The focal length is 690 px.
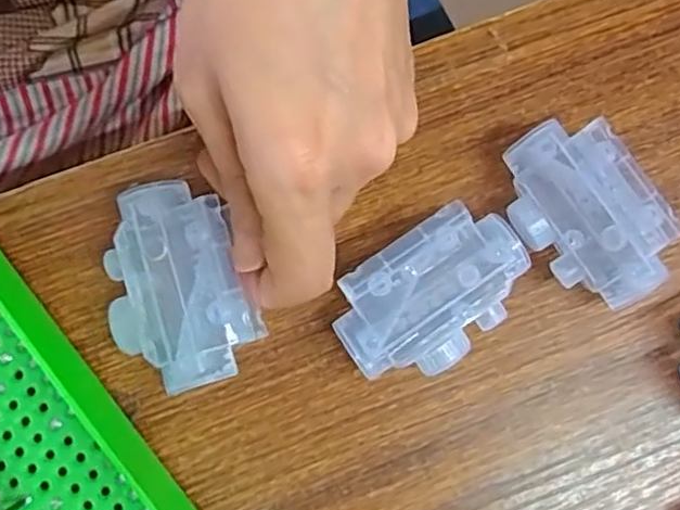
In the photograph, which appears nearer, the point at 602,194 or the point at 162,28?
the point at 602,194

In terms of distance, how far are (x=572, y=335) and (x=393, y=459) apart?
81 mm

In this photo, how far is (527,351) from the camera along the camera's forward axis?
254 millimetres

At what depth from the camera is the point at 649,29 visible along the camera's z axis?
0.264 metres

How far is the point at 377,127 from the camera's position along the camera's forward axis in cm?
19.3

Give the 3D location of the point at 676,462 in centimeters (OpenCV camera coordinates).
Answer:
(12.5, 7.7, 24.6)

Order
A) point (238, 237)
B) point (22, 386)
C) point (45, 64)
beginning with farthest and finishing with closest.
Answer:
point (45, 64) > point (22, 386) > point (238, 237)

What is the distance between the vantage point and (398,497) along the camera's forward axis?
0.817 ft

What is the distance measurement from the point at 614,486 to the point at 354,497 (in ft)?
0.314

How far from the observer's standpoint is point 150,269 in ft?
0.767

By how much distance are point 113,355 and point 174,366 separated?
39 mm

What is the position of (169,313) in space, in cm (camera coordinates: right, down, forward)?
(-5.5, 1.9, 23.2)

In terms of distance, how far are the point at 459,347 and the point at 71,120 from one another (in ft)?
0.785

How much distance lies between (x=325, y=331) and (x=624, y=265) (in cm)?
11.0

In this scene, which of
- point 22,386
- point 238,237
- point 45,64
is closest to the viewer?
point 238,237

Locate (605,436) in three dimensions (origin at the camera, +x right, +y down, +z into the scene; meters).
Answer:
(0.099, 0.068, 0.248)

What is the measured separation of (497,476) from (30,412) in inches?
6.46

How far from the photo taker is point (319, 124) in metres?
0.185

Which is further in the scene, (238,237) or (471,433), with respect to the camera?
(471,433)

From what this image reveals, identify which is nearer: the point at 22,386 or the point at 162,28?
the point at 22,386

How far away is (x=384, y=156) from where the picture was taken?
19.6 cm

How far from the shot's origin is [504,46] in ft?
0.876

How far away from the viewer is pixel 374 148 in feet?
0.639
